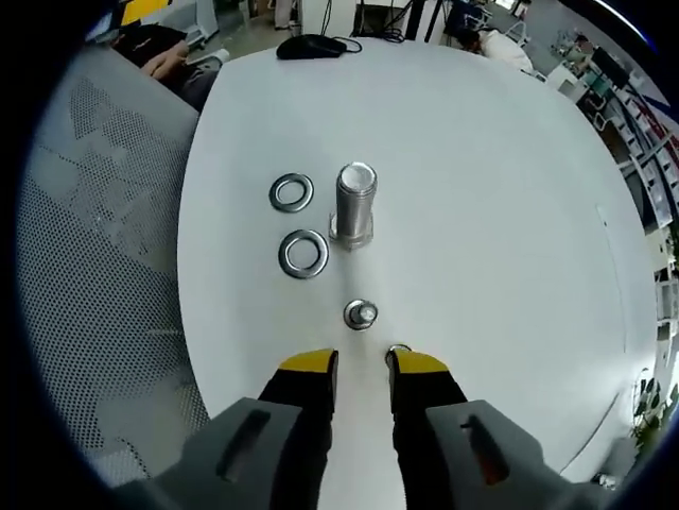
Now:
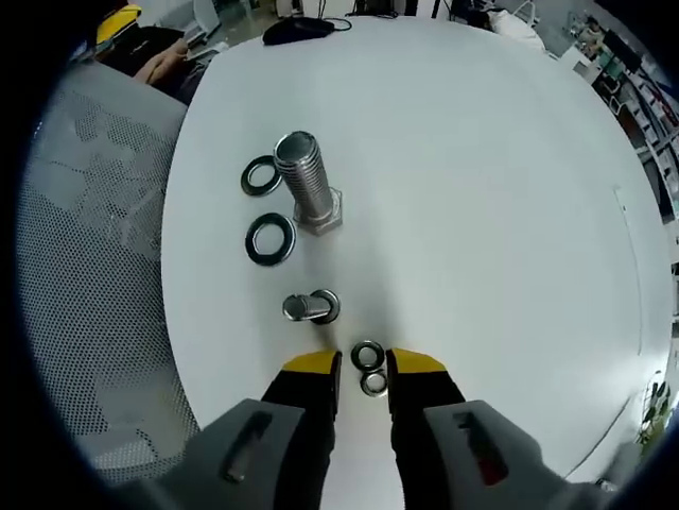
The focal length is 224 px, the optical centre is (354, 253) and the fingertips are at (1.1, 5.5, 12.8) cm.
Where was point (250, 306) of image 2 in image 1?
[284, 317]
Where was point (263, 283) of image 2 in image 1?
[297, 295]
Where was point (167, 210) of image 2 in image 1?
[182, 219]
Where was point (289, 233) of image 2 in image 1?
[322, 249]
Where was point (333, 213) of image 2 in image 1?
[367, 232]
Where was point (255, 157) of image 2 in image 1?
[281, 175]
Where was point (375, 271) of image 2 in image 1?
[395, 283]
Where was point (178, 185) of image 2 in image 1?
[195, 194]
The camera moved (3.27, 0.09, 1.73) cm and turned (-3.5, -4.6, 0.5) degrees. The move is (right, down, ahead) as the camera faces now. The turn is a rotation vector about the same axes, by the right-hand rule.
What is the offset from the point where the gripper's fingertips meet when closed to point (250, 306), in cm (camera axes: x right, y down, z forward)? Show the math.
Same point in image 1: (284, 317)
Lens distortion: too large to triangulate
Depth ≈ 13.5 cm
Right of the camera ≈ -6.9 cm
Down from the camera ≈ 3.5 cm
Offset = (right, down, depth) - fingertips = (-6.9, 3.5, 13.5) - (1.1, 5.5, 12.8) = (-8.0, -2.0, 0.7) cm
Is that point where the fingertips would close? no
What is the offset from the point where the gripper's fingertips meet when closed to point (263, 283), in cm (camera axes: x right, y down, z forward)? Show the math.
Same point in image 1: (297, 295)
Lens distortion: small
Without the rotation = (297, 295) rotated by (3.5, 4.6, -0.5) degrees = (317, 281)
Disparity in x = 317 - 263 = 54 px
Pixels from centre = 317 - 354 = -37 px
Depth = (focal length * move right - pixels from centre * move ahead) / disparity = (224 * 3.27 - (-37) * 1.73) / 54 = (732.48 - (-64.01)) / 54 = 796.49 / 54 = 14.7 cm
Right of the camera ≈ -6.3 cm
Down from the camera ≈ 2.1 cm
Offset = (right, down, depth) - fingertips = (-6.3, 2.1, 14.7) - (1.1, 5.5, 12.8) = (-7.4, -3.4, 1.9) cm
Is that point where the fingertips would close? no
